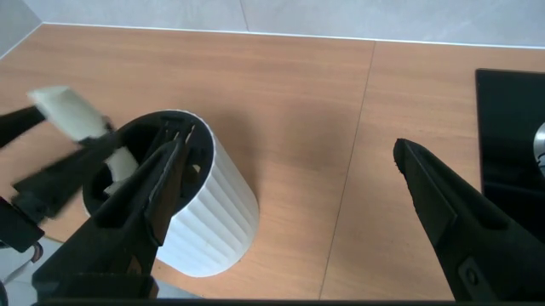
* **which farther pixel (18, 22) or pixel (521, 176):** pixel (18, 22)
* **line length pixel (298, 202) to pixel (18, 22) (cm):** 105.9
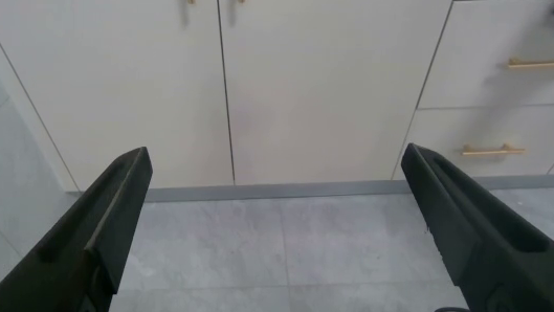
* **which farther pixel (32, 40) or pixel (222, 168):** pixel (222, 168)
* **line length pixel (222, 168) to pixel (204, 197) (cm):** 23.5
